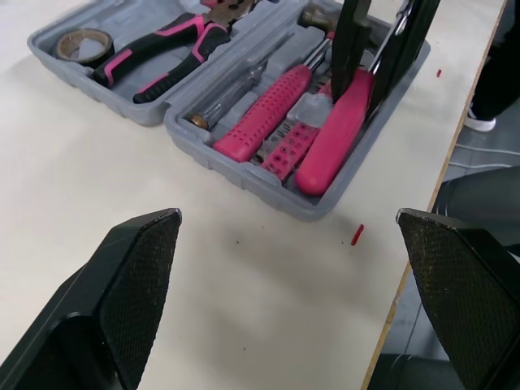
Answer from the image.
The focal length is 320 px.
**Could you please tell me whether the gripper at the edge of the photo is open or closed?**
It appears open.

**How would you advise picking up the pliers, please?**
Grasp them by the handles.

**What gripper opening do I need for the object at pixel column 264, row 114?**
Probably around 2 centimeters.

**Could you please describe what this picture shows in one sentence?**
An open grey tool case holding pink-handled tools, pliers and a roll of tape sits on a pale tabletop, with dark gripper parts in view.

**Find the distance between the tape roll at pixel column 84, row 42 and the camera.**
About 25 centimeters.

